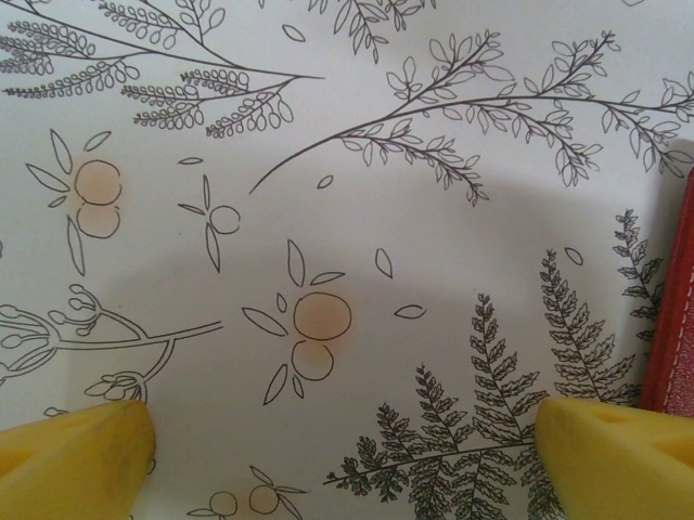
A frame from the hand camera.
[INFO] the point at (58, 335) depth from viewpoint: 94 millimetres
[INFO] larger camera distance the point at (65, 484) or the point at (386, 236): the point at (386, 236)
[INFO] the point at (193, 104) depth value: 93 millimetres
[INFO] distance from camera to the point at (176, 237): 94 millimetres
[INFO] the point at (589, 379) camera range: 95 millimetres
